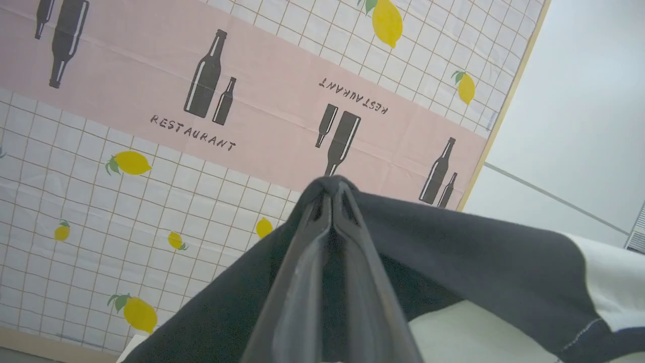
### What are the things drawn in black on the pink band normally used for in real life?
holding drinks

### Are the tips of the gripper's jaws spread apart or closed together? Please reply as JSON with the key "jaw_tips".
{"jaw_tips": "closed together"}

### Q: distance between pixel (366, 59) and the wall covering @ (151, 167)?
21.2 inches

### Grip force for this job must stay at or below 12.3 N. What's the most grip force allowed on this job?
12.3 N

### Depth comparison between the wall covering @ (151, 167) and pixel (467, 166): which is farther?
pixel (467, 166)

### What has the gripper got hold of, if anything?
dark grey and white fabric

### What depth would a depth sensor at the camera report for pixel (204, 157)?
22.3 inches

